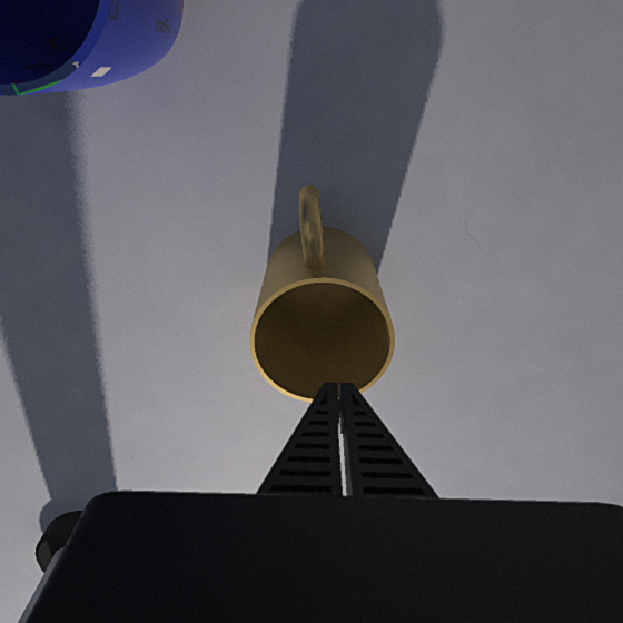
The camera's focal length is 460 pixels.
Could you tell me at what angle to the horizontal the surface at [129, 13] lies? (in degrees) 89°
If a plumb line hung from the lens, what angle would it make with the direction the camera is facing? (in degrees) 27°
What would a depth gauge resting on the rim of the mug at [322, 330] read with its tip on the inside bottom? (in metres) 0.08 m
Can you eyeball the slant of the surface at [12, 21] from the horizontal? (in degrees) 84°
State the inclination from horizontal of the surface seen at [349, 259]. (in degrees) 90°
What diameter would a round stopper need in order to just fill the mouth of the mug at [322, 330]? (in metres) 0.07 m
